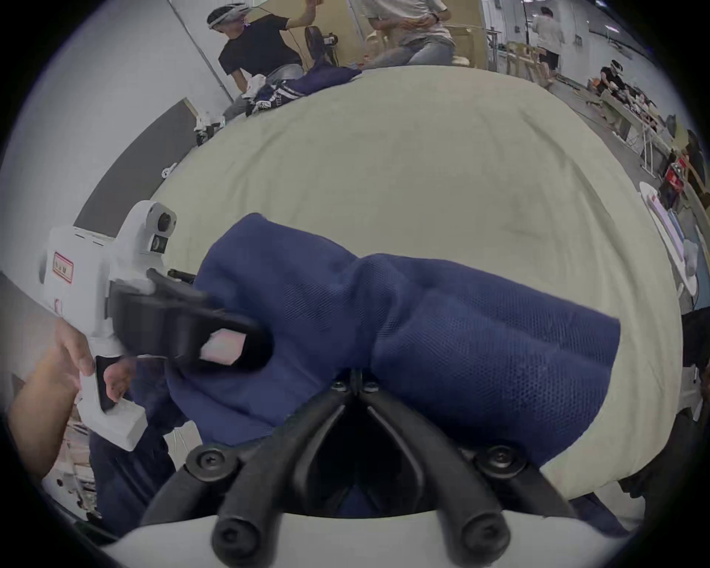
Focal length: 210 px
the point at (254, 176) camera range:
12 inches
camera-to-point at (246, 340) distance:
5 inches
depth reading for the point at (179, 221):
14 inches
camera depth of the point at (441, 129):
9 inches
the point at (232, 121) camera depth:
34 inches
the point at (403, 427) to the point at (494, 138) straight line:
13 inches
camera-to-point at (494, 138) distance:
8 inches
